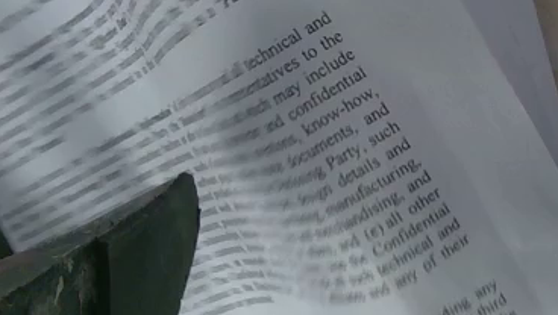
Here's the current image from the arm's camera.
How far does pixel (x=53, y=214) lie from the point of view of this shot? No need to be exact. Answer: 9 inches.
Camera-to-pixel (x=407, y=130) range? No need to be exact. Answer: 6 inches.
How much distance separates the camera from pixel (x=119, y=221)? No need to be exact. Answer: 5 inches.
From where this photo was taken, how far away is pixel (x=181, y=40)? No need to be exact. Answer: 7 inches.
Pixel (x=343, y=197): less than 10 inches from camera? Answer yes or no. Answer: Yes.
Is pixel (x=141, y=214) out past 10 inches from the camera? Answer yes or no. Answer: No.
